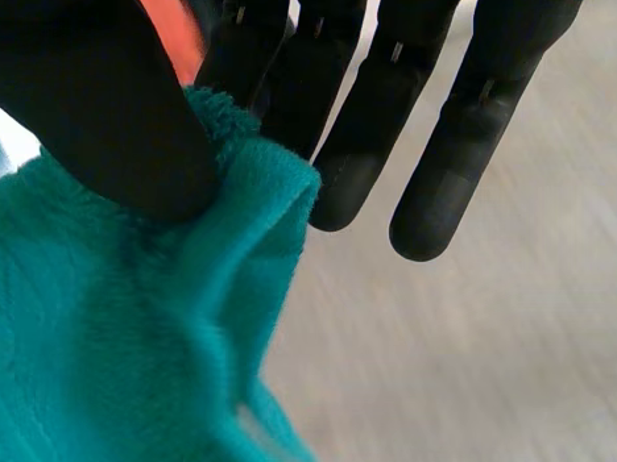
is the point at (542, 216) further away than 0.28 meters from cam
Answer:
yes
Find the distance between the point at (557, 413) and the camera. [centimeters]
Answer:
56.6 centimeters
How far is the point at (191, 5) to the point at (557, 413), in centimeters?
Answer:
54.6 centimeters
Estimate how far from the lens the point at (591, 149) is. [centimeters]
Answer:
72.3 centimeters
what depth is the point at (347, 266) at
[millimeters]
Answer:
728 millimeters
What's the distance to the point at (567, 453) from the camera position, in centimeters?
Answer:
54.3 centimeters
